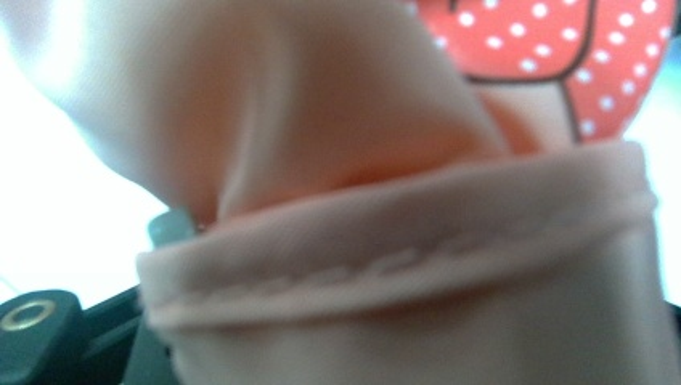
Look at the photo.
Question: How far is the spot at pixel (118, 202) from me, looking through this camera in inches? No need to be exact. Spell it out.
Answer: Seven inches.

Question: How far away does the spot at pixel (48, 260) sit from the point where this was shot in inches? No need to be exact. Spell it out.
Answer: Seven inches.

Question: How far does the spot at pixel (32, 231) lie from the point of view of this shot in inches? No need to be exact. Spell it out.
Answer: Seven inches.

Question: What's the distance between the spot at pixel (5, 132) and the spot at pixel (118, 202) in inches? No need to be exact. Spell it out.
Answer: Three inches.

Question: Compute the depth of the spot at pixel (100, 185) in camera coordinates. Give it in inches. No need to be exact. Spell it out.
Answer: Seven inches.

